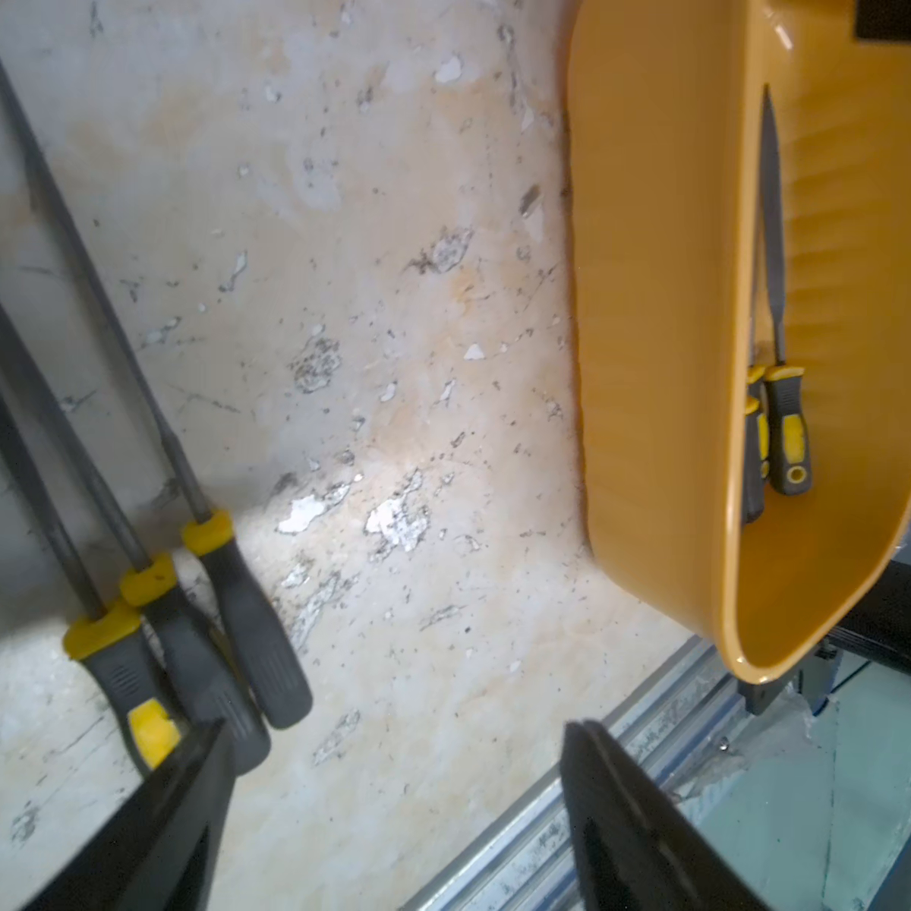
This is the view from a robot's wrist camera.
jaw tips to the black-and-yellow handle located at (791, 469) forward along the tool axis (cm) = 16
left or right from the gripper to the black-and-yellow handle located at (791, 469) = right
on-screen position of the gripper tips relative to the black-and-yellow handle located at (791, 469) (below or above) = below
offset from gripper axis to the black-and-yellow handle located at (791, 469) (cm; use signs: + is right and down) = 19, 3
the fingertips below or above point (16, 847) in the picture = above
